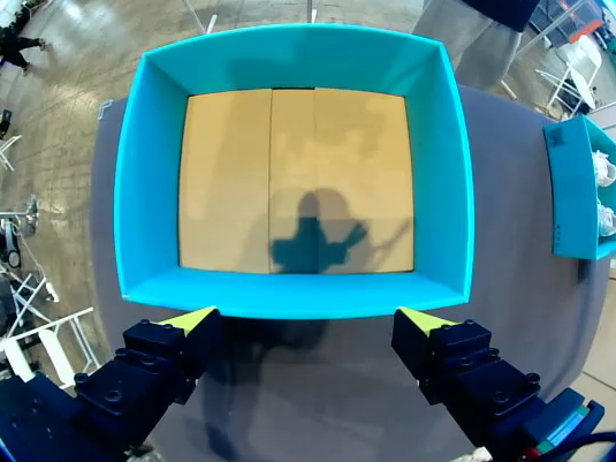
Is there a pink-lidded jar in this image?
no
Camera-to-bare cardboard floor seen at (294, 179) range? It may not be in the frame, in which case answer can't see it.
33.6 cm
